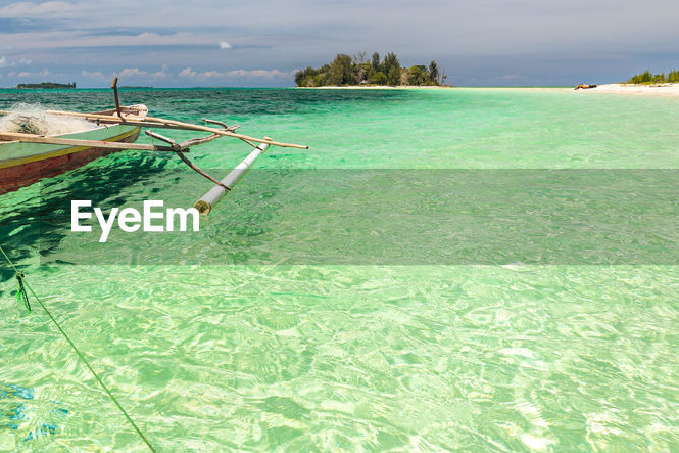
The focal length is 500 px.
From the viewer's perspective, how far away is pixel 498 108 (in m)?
44.0

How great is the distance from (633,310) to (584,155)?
471 inches

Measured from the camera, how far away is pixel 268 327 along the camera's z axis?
4.86m

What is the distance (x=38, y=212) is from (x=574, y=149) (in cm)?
1635

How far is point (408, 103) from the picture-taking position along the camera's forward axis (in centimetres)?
5377

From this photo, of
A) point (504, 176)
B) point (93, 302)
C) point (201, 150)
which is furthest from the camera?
point (201, 150)

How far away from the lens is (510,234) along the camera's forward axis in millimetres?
8274

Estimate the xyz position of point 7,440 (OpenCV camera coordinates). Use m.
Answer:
(-2.27, 1.47, 3.02)

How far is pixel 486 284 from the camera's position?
20.5ft

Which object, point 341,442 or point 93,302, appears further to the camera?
point 93,302

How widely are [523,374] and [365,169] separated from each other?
33.2 ft

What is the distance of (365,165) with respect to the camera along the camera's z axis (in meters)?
14.9

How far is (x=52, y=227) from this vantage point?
7.67 meters

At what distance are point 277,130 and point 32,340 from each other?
21.6 meters

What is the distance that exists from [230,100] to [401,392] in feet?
201

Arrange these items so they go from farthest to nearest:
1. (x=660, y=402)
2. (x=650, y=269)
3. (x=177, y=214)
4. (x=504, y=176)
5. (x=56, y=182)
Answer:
(x=504, y=176) > (x=56, y=182) > (x=177, y=214) > (x=650, y=269) > (x=660, y=402)

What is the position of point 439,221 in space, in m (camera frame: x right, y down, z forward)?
(1.55, -0.10, 8.91)

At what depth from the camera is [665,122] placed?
28182 millimetres

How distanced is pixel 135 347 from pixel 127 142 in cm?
726

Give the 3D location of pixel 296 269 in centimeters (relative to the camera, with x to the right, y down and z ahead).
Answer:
(-62, 54, 639)

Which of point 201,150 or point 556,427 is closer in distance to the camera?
point 556,427

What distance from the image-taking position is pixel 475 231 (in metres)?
8.37

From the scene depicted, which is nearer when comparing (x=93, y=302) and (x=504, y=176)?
(x=93, y=302)
